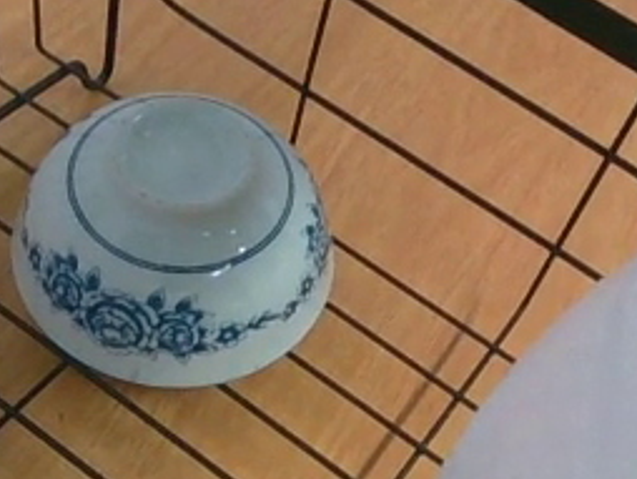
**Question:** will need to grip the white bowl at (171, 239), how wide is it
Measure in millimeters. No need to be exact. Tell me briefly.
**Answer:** It's about 109 millimetres across.

